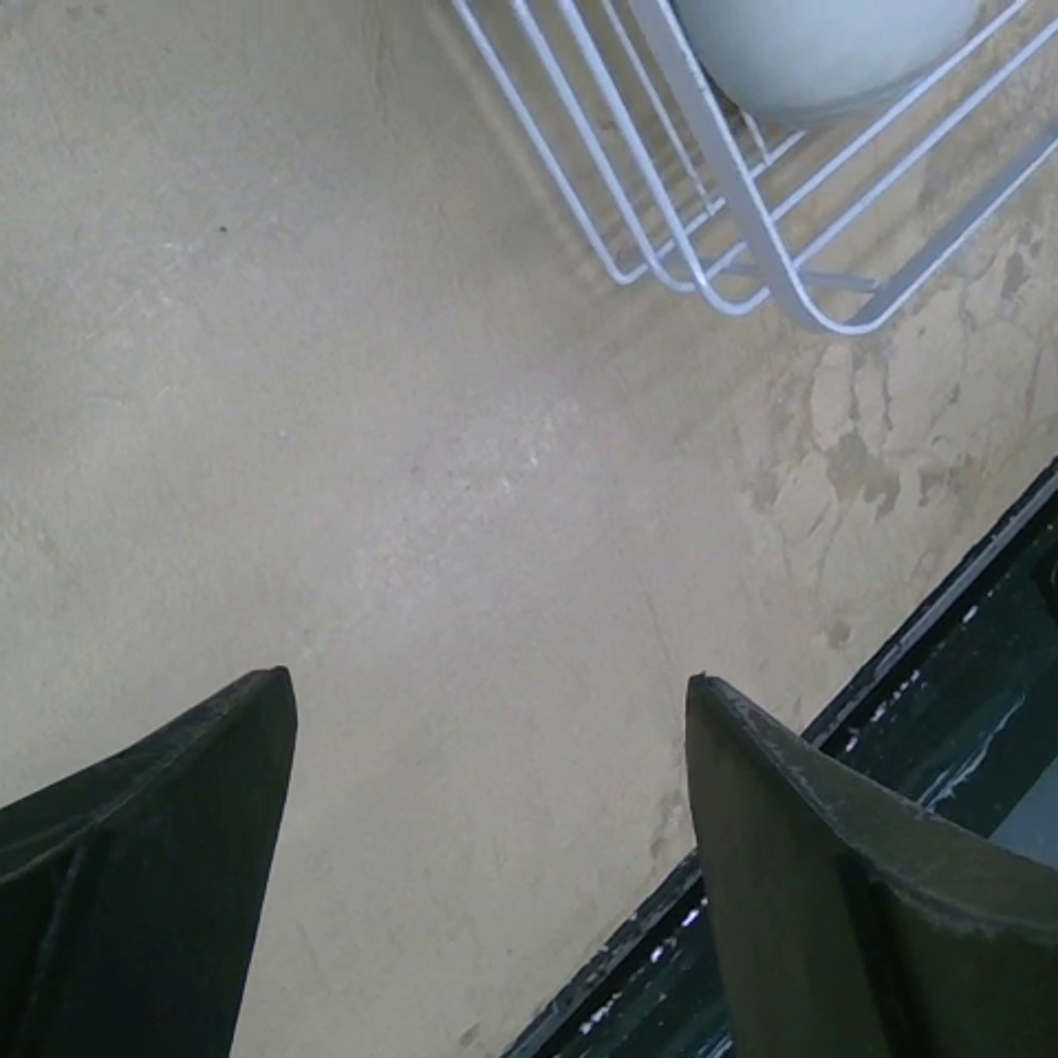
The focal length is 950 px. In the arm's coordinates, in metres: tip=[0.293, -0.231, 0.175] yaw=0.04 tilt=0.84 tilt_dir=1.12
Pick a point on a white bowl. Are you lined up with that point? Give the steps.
White bowl: pixel (805, 60)
Spot straight below the gripper: (262, 554)
Gap right in the picture ≈ 0.150 m
Gap up in the picture ≈ 0.149 m
Picture right, in the arm's axes = (cos(yaw), sin(yaw)) = (cos(0.04), sin(0.04)) = (0.999, 0.040)
Picture up, in the arm's axes = (-sin(yaw), cos(yaw)) = (-0.040, 0.999)
Move = gap right * picture right + gap up * picture up = 0.150 * (0.999, 0.040) + 0.149 * (-0.040, 0.999) = (0.144, 0.155) m
New position = tip + move = (0.293, -0.231) + (0.144, 0.155) = (0.437, -0.076) m
Length of the move = sqrt(0.144^2 + 0.155^2) = 0.212 m
Lined up (within 0.02 m)? 0.212 >= 0.02, so no
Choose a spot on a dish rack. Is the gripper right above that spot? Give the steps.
Dish rack: pixel (589, 56)
Spot straight below the gripper: (262, 554)
Gap right in the picture ≈ 0.102 m
Gap up in the picture ≈ 0.157 m
Picture right, in the arm's axes = (cos(yaw), sin(yaw)) = (cos(0.04), sin(0.04)) = (0.999, 0.040)
Picture up, in the arm's axes = (-sin(yaw), cos(yaw)) = (-0.040, 0.999)
Move = gap right * picture right + gap up * picture up = 0.102 * (0.999, 0.040) + 0.157 * (-0.040, 0.999) = (0.096, 0.161) m
New position = tip + move = (0.293, -0.231) + (0.096, 0.161) = (0.389, -0.070) m
Length of the move = sqrt(0.096^2 + 0.161^2) = 0.187 m
Lined up (within 0.02 m)? 0.187 >= 0.02, so no
